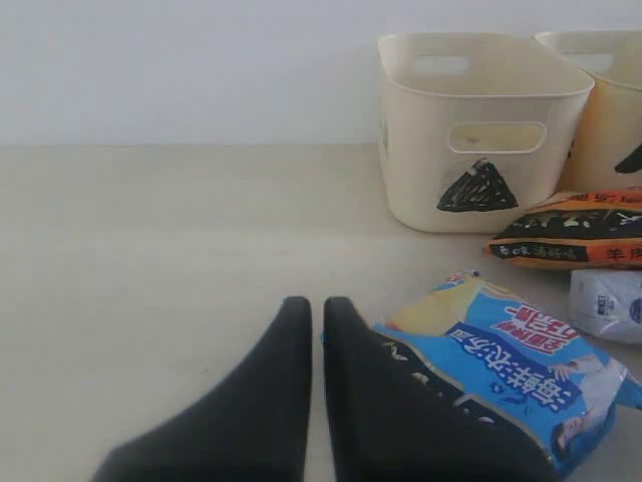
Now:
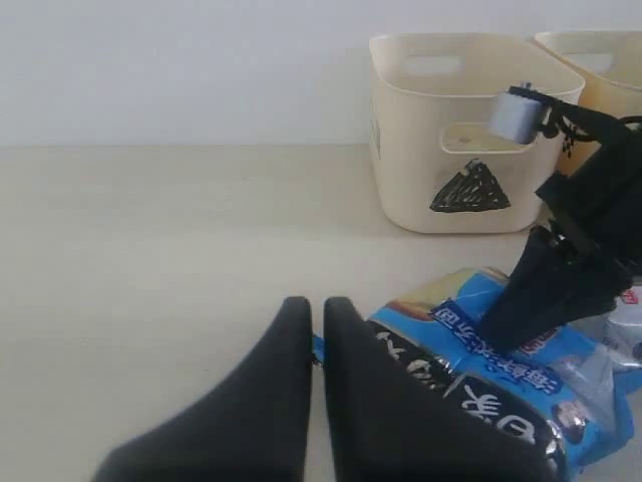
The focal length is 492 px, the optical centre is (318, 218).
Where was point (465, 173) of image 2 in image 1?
[473, 172]
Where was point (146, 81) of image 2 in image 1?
[155, 80]
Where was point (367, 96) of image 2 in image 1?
[375, 96]
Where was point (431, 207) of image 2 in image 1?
[439, 206]
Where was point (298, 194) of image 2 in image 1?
[305, 193]
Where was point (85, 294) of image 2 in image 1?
[94, 290]
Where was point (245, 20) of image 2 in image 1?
[253, 20]
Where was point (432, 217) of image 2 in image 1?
[440, 216]
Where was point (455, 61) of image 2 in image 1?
[463, 61]
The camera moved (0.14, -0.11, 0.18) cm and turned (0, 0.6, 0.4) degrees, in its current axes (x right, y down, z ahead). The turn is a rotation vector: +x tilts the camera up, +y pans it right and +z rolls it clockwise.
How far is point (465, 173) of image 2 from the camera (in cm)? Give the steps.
In image 1: (473, 172)
Lens distortion: small
Without the rotation = (473, 172) rotated by (0, -0.6, -0.4) degrees = (467, 171)
Shift in x = 467 - 465 = 2 px, too small to triangulate
Estimated depth ≈ 42.0 cm
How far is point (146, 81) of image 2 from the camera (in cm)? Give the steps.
In image 1: (155, 80)
Lens distortion: small
Without the rotation = (155, 80) rotated by (0, -0.6, -0.4) degrees = (148, 81)
Shift in x = 148 - 146 = 2 px, too small to triangulate
Estimated depth ≈ 61.0 cm
